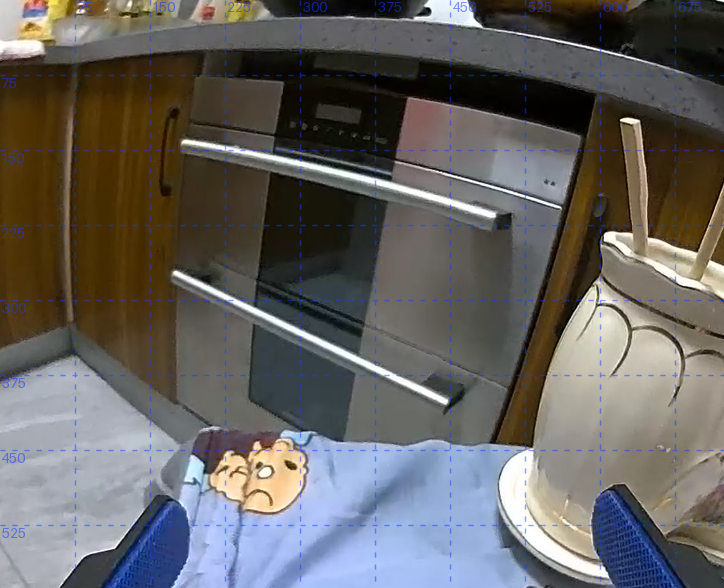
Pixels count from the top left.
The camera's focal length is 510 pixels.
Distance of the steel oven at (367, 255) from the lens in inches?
24.4
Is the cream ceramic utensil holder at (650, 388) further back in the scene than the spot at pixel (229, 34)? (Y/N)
N
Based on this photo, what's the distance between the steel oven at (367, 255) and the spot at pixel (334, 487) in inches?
16.3
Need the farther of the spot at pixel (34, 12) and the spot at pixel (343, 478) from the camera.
spot at pixel (34, 12)
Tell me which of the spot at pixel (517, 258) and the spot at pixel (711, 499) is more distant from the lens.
spot at pixel (517, 258)
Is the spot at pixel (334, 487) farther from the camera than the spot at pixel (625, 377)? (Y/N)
Y
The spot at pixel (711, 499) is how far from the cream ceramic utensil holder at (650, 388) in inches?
3.2
